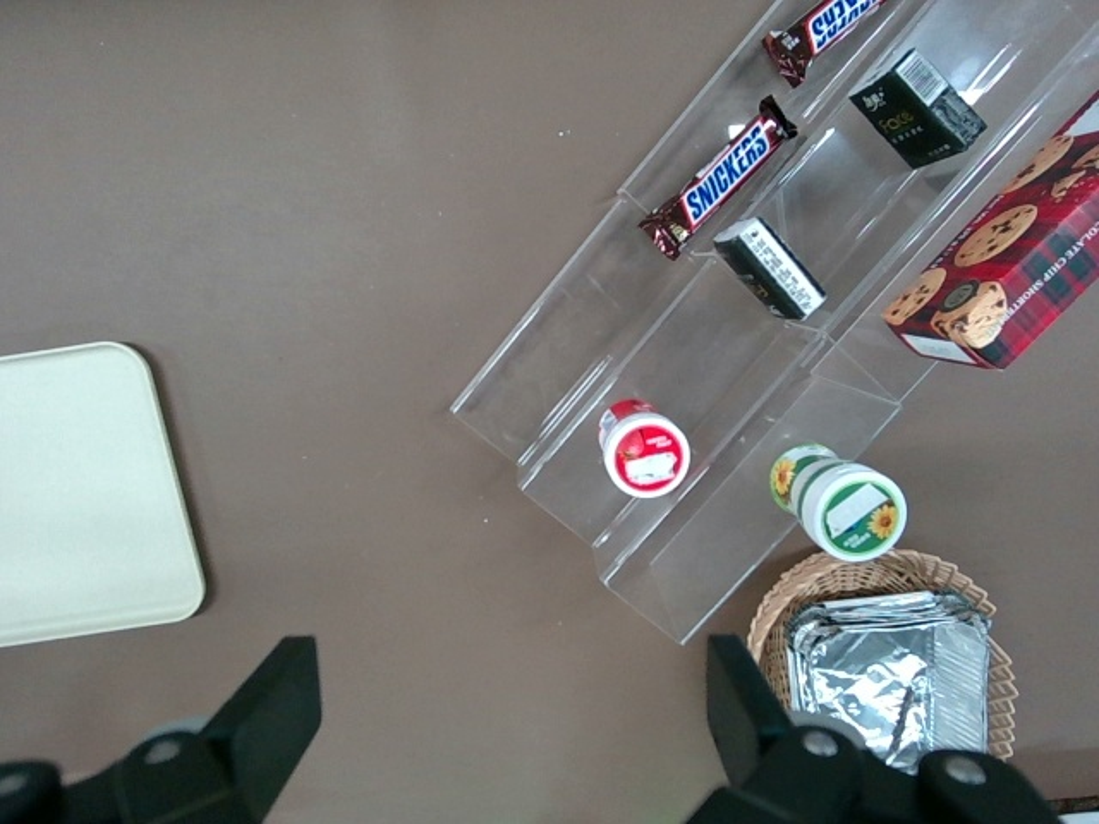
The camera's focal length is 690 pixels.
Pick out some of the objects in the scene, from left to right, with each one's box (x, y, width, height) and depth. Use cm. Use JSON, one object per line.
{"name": "clear acrylic display rack", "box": [452, 0, 647, 642], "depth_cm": 59.8}
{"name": "white red container", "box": [599, 398, 91, 100], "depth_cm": 39.7}
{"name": "chocolate bar", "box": [639, 96, 158, 163], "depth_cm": 50.3}
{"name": "chocolate bar", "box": [714, 218, 112, 103], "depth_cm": 42.2}
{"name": "round wicker basket", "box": [747, 549, 271, 211], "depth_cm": 63.3}
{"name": "white green container", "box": [771, 445, 136, 116], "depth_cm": 37.7}

